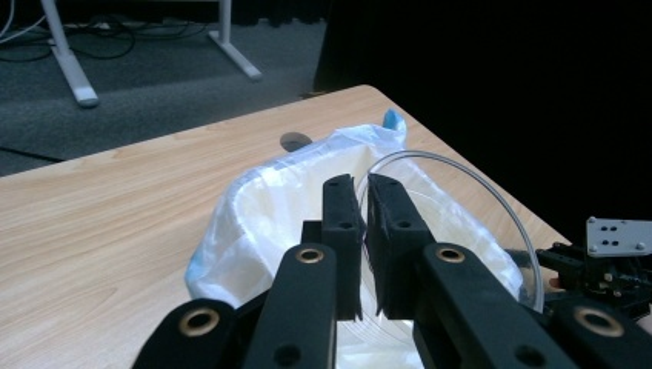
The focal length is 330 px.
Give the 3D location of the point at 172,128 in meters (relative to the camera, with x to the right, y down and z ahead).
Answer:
(-0.621, -0.229, 1.347)

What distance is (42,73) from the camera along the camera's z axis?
1367 mm

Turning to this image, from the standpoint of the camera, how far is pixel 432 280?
0.067 meters

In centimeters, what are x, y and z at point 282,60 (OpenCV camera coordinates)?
(-25.6, -72.2, 193.7)

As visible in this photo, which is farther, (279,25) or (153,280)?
(279,25)

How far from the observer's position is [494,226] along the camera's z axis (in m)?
0.476

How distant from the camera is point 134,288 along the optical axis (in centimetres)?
29.9

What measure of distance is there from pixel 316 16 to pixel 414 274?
266.9cm

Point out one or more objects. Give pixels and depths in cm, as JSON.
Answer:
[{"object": "round lid", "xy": [462, 208], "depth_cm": 26.2}, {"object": "blue-and-white plastic bag", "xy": [231, 223], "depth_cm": 20.6}]

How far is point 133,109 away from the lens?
1358mm

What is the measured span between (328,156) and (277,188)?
2.01 inches

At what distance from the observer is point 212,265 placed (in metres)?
0.197

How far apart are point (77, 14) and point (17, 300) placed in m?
1.867

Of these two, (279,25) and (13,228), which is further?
(279,25)

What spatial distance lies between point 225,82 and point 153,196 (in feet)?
4.638

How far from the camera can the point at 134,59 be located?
5.206ft

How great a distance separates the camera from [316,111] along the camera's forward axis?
0.553 metres

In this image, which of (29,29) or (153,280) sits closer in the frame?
(153,280)
